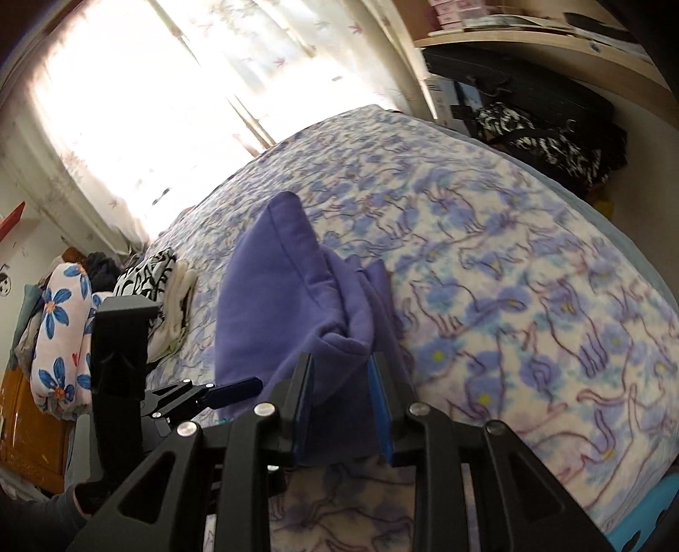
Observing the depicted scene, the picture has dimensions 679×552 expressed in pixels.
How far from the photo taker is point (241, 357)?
0.860 feet

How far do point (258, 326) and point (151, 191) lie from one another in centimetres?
148.8

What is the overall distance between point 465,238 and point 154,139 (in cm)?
152.9

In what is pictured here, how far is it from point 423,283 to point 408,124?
0.561 metres

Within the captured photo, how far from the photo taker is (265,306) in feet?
0.889

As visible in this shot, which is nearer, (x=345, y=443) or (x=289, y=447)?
(x=289, y=447)

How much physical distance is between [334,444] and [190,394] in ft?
0.469

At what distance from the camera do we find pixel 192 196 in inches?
49.98

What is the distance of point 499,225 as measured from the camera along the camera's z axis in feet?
1.051

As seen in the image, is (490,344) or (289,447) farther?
(490,344)

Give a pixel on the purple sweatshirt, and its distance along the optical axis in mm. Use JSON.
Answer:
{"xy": [276, 297], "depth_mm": 269}

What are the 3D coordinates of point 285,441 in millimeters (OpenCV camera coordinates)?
(-17, 45, 68)

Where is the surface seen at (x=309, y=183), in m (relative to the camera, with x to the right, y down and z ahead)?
(-0.083, -0.294, 0.655)

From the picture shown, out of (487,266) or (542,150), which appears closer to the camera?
(487,266)

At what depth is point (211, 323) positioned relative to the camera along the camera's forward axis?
515mm

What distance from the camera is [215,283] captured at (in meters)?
0.597

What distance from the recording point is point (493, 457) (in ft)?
0.173

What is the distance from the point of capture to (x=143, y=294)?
0.486 m
